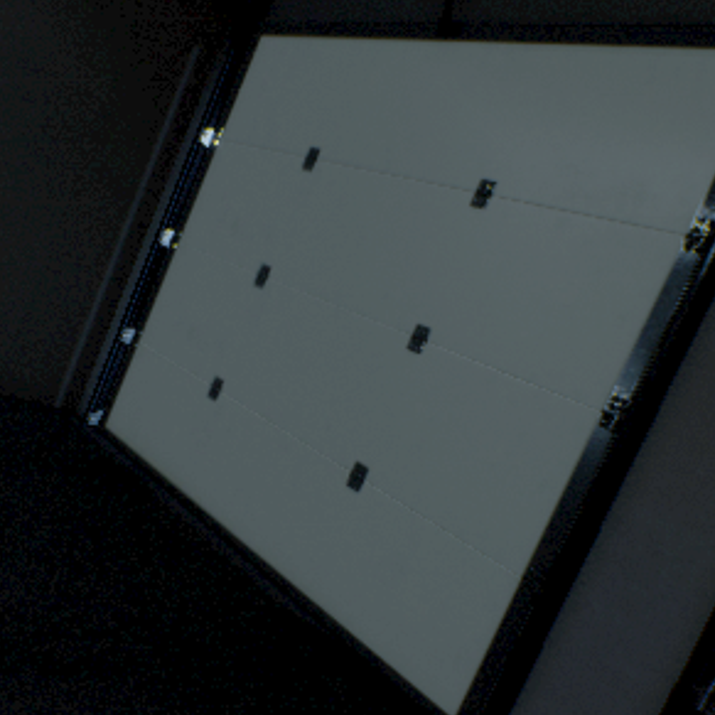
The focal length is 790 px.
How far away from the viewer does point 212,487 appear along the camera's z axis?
3.18m

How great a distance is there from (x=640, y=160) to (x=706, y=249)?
1.27 feet

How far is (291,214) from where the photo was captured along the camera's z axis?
3.29m

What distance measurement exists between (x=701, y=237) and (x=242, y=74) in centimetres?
237

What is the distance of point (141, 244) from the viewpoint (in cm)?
401

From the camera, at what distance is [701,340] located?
216 cm

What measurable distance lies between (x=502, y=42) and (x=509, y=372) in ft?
3.84

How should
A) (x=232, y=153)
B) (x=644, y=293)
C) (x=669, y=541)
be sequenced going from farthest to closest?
(x=232, y=153), (x=644, y=293), (x=669, y=541)

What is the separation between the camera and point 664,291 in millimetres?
2231

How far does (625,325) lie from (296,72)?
6.46 ft

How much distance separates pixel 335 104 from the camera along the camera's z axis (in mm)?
3282

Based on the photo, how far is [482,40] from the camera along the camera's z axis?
2.87 meters

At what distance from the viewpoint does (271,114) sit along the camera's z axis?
11.6ft

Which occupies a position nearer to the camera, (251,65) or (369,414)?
(369,414)

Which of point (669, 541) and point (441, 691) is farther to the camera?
point (441, 691)

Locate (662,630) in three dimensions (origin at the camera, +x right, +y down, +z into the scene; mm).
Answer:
(751, 689, 2027)

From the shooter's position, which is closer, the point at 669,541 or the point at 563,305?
the point at 669,541

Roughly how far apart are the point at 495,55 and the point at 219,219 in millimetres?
1407

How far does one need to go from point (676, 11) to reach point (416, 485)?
160 centimetres

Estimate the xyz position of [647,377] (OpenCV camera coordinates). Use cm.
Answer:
(74, 6, 213)

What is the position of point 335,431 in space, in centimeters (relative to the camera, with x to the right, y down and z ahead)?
(-9, 27, 284)

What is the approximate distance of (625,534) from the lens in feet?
7.03

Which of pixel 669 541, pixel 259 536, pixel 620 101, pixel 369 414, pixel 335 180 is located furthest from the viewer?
pixel 335 180
